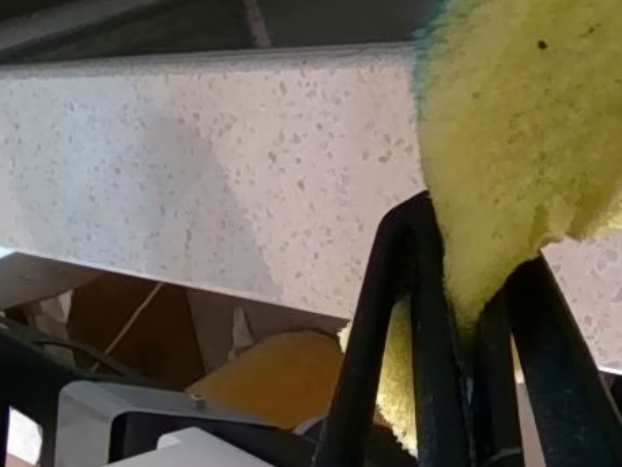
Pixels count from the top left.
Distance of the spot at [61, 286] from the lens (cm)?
172.8
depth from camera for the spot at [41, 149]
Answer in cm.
44.9
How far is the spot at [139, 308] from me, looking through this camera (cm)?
183.5
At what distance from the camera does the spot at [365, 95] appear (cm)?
29.8
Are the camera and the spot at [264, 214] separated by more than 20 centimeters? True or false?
True
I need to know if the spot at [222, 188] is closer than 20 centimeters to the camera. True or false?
False
